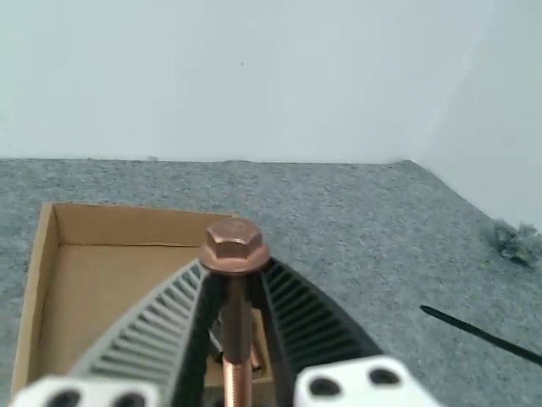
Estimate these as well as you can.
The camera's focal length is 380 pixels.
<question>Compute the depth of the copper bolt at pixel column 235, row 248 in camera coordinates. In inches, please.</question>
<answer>4.3 in</answer>
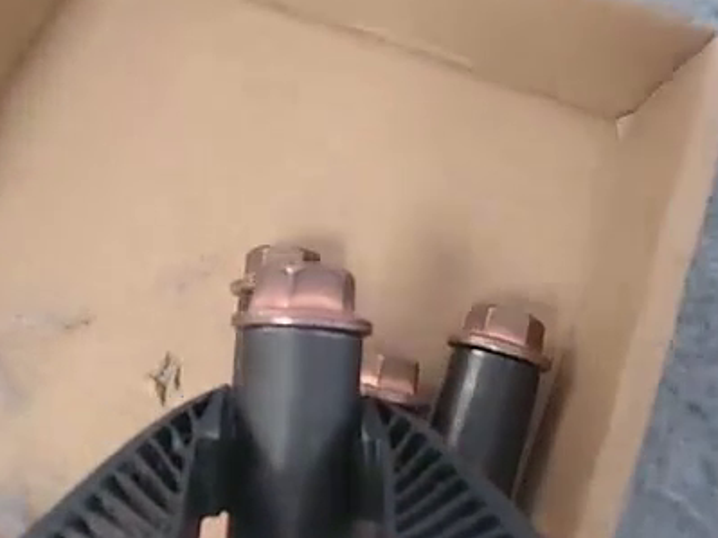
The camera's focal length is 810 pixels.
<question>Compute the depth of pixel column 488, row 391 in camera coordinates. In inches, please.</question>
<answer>6.3 in</answer>
